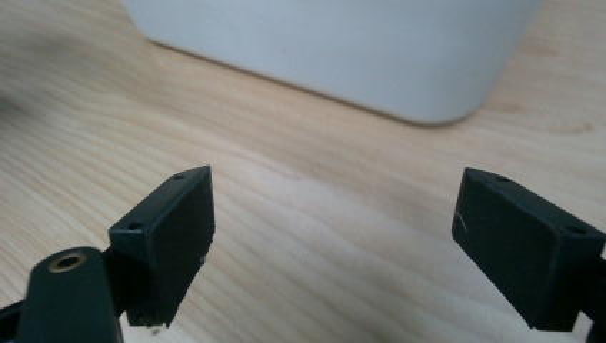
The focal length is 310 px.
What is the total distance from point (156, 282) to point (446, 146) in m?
0.147

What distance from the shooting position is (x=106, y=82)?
224 millimetres

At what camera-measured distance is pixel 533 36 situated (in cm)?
20.3

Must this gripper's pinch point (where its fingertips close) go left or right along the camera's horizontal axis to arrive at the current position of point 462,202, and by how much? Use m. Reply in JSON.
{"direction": "right", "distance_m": 0.038}

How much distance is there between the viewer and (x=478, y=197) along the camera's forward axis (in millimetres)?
83

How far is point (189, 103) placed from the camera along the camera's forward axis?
20.1cm

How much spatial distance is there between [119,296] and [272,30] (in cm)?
14.3

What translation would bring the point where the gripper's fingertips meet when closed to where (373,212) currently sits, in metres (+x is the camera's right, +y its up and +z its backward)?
(0.024, -0.013, -0.033)

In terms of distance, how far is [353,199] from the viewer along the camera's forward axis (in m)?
0.150

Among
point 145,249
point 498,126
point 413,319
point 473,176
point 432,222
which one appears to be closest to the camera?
point 145,249

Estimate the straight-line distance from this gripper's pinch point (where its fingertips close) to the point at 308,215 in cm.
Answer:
3.8

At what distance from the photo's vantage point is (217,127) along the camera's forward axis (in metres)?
0.185

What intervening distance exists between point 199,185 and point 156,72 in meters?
0.176

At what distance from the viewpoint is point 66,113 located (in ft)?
0.685

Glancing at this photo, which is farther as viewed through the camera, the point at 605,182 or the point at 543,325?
the point at 605,182

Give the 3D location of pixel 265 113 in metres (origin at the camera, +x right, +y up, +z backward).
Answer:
(-0.023, 0.035, -0.188)

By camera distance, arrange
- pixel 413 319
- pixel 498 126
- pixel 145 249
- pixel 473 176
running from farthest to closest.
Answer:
pixel 498 126 → pixel 413 319 → pixel 473 176 → pixel 145 249

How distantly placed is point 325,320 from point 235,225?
0.194ft

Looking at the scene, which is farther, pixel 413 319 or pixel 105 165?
pixel 105 165

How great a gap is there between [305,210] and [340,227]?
19mm

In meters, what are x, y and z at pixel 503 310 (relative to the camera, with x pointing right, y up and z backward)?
(0.076, -0.053, -0.117)

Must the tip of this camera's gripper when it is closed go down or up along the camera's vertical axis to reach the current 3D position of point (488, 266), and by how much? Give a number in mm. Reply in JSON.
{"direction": "down", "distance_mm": 18}

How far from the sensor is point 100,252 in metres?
0.063

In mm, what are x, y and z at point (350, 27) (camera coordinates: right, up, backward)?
(22, 64, -138)

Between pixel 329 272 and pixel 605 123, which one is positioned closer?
pixel 329 272

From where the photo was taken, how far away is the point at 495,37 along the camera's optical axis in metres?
0.118

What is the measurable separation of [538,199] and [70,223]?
19.6 centimetres
